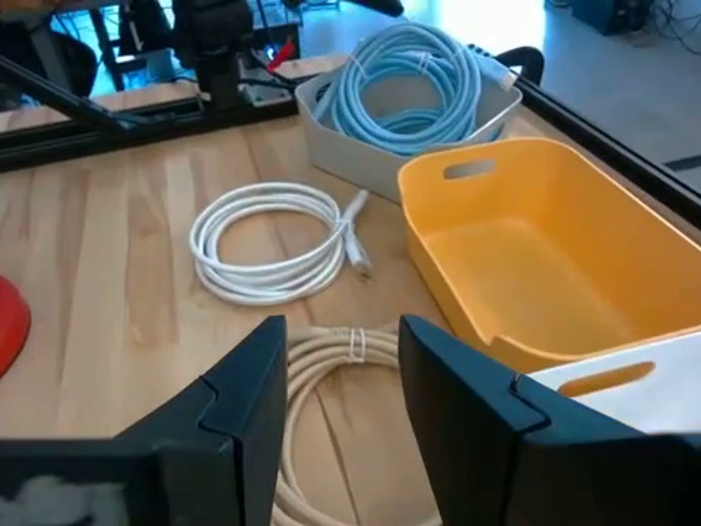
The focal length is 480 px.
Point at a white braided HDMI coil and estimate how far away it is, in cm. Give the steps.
Position in the image: (273, 284)
Edges: (190, 247), (358, 240)
Span in the image = sqrt((358 - 190)^2 + (247 - 240)^2) = 168 px
Actual span ≈ 14.4 cm
Distance = focal length * actual span / span in the image = 480 * 14.4 / 168 = 41.1 cm
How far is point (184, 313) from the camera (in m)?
0.380
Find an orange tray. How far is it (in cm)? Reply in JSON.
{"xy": [565, 276], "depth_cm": 37.3}
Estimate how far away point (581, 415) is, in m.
0.065
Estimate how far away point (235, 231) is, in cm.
45.2
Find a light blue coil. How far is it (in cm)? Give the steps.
Position in the image: (403, 140)
Edges: (346, 65), (475, 113)
Span in the image = sqrt((475 - 346)^2 + (113 - 65)^2) = 138 px
Actual span ≈ 14.0 cm
Distance = focal length * actual span / span in the image = 480 * 14.0 / 138 = 48.7 cm
